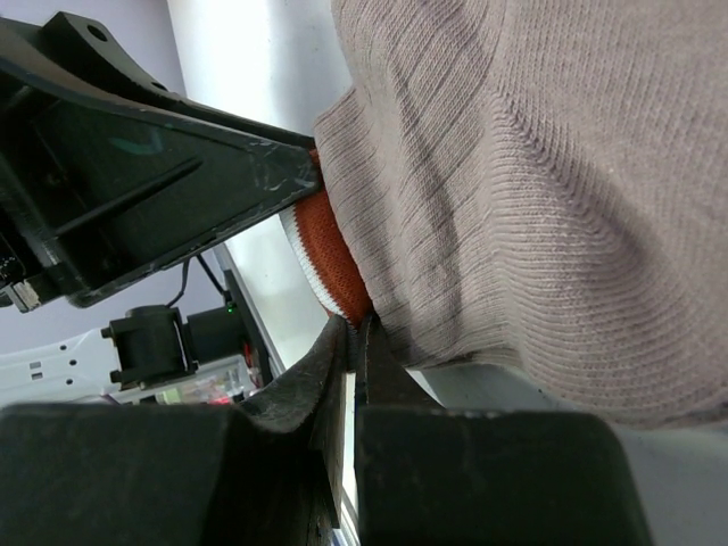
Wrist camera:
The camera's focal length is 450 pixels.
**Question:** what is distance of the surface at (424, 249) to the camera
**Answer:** Close to 10.2 centimetres.

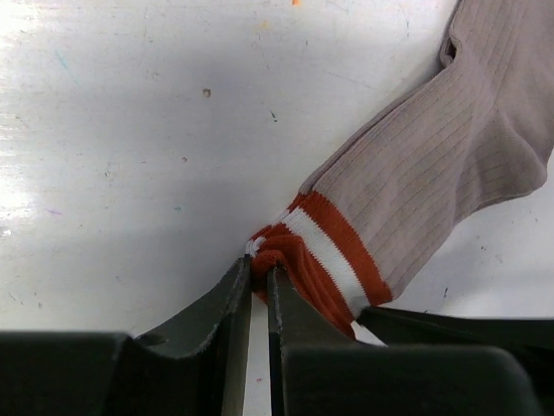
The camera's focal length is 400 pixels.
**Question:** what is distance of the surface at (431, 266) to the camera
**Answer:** Close to 21.1 centimetres.

